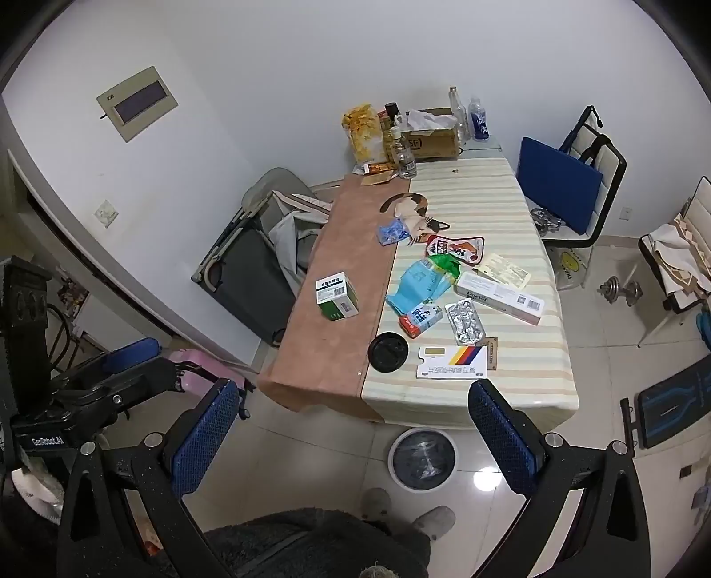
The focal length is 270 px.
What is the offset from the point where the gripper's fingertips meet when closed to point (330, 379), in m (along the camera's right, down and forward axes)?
(-0.052, 0.136, 0.473)

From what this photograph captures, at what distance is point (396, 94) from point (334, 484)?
1.766m

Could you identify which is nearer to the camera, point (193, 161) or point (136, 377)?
point (136, 377)

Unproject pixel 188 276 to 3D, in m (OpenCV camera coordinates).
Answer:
(-0.789, -0.127, 1.144)

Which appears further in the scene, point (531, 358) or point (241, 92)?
point (241, 92)

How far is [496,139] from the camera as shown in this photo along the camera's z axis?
3.061 feet

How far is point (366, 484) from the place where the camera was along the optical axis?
1.015 meters

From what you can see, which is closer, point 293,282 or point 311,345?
point 311,345

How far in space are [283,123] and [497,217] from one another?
3.726ft

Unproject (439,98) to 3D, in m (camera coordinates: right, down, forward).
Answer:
(0.373, -0.884, 0.902)

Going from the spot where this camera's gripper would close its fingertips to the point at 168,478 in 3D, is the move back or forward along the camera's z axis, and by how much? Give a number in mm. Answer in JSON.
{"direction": "back", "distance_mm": 72}

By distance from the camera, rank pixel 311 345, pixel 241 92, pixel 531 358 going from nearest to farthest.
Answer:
pixel 531 358 < pixel 311 345 < pixel 241 92

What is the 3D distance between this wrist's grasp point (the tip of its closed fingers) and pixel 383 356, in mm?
462

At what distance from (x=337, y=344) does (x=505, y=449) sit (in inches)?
22.83

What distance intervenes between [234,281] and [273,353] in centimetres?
54.0

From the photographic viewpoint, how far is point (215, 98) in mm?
1025

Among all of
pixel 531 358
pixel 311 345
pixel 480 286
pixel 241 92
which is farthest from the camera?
pixel 241 92

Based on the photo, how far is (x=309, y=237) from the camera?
1445 mm

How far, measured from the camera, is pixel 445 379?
20.03 inches

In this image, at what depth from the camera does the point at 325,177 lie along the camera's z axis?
144.9cm

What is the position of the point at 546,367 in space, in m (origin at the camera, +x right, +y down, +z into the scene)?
(0.385, 0.128, 0.435)

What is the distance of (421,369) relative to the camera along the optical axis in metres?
0.537

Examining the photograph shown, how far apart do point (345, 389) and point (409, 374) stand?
0.142m

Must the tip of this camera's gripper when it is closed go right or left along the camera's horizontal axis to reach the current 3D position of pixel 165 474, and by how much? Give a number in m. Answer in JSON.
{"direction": "left", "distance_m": 0.060}

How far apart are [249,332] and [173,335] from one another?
44.52 inches

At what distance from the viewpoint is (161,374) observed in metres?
0.113

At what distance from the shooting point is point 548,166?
0.867 metres
